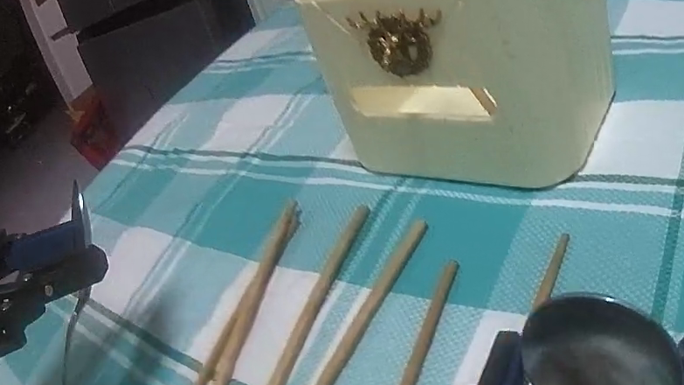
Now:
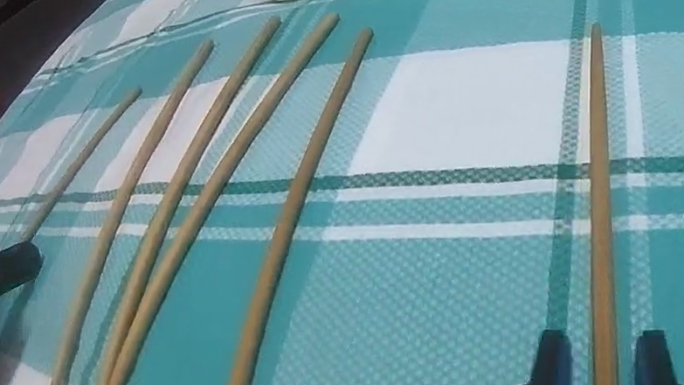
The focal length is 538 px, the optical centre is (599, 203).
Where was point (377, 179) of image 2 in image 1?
out of view
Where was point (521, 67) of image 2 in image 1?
hidden
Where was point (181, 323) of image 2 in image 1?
out of view
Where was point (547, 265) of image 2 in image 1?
out of view
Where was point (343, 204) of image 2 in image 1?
out of view
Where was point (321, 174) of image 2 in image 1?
out of view
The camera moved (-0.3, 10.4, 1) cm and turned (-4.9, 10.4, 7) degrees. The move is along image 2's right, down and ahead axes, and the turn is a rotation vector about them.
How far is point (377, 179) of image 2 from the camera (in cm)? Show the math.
Match in image 1: out of view, so can't triangulate
Depth by eye ≈ 17.3 cm
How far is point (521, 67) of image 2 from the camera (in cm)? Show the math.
Match in image 1: hidden, so can't triangulate
Depth by eye ≈ 21.0 cm
